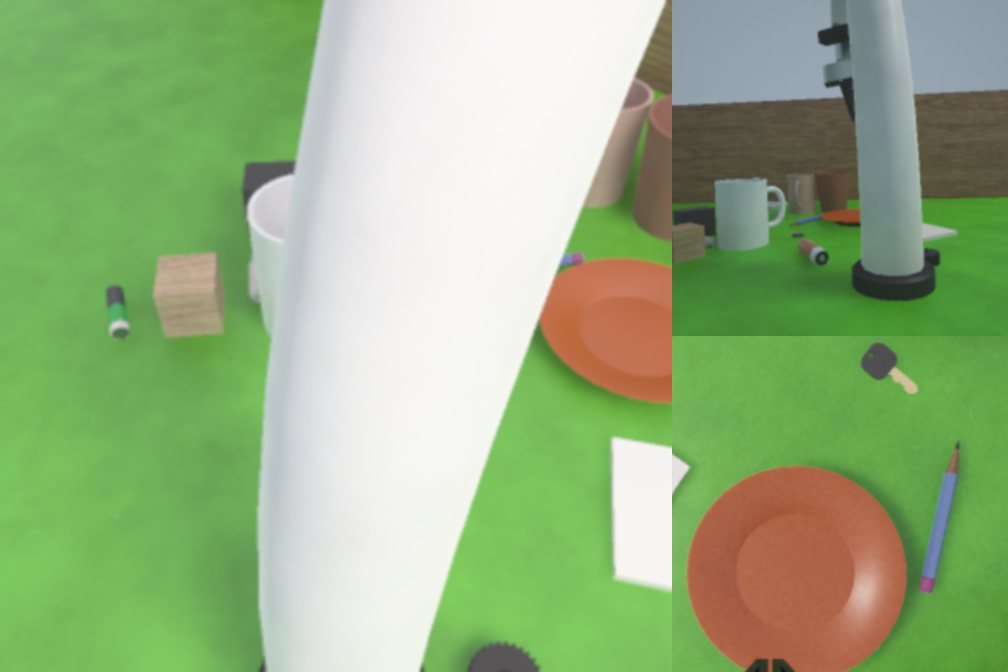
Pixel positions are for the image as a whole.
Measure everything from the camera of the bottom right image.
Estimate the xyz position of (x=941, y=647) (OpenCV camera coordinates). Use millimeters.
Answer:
(71, 101, 368)

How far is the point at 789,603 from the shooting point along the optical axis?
354 millimetres

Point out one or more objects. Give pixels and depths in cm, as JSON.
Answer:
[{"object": "pencil", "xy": [940, 524], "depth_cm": 35.5}, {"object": "plate", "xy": [796, 572], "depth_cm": 35.4}, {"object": "key", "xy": [885, 365], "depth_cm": 35.3}]

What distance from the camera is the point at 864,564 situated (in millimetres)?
353

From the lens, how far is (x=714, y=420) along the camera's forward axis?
348mm

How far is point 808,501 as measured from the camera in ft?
1.138

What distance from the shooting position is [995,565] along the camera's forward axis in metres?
0.368

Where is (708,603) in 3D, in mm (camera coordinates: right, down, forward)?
(-90, 68, 341)

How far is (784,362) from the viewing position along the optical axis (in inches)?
13.80

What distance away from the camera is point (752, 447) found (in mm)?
351

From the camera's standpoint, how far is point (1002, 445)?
14.36 inches
